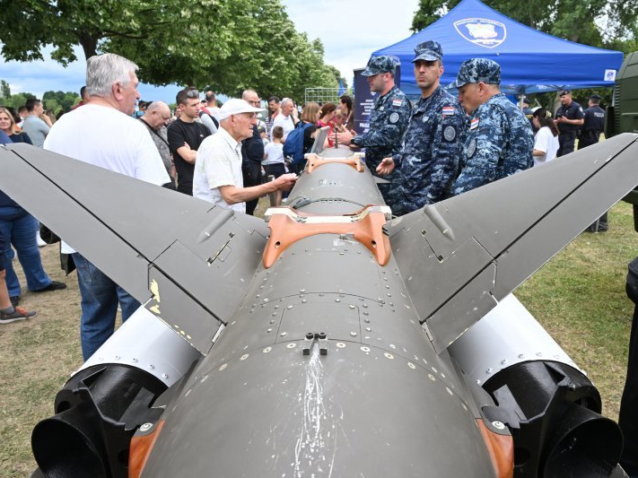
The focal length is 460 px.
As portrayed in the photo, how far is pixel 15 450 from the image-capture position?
292 centimetres

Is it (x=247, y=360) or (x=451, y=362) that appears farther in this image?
(x=451, y=362)

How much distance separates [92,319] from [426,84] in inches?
125

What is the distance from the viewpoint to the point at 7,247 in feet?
16.2

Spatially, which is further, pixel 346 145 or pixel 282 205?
pixel 346 145

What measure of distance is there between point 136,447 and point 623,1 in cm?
3818

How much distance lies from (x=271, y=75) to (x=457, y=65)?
25.7 m

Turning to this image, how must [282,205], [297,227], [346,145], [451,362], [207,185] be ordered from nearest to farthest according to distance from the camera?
1. [451,362]
2. [297,227]
3. [282,205]
4. [207,185]
5. [346,145]

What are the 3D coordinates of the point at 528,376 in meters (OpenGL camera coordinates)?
(0.85, -0.56, -1.85)

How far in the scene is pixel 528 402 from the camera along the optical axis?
5.76 ft

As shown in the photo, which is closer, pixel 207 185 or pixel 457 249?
pixel 457 249

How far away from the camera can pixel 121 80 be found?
2.85 meters

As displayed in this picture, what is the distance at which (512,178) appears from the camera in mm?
2180

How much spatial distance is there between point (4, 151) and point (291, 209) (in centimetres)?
134

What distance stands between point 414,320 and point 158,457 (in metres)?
0.98

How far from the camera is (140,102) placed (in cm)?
1462

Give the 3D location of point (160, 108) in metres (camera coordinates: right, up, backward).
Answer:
(-1.93, 1.60, -5.72)

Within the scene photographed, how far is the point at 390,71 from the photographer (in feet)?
15.4

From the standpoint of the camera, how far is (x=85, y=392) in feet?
5.00

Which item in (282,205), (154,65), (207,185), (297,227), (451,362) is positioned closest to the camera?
(451,362)

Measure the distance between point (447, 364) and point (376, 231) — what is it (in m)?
0.73

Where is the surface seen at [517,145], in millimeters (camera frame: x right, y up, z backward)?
(1386, 652, -3195)

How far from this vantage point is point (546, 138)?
732 centimetres
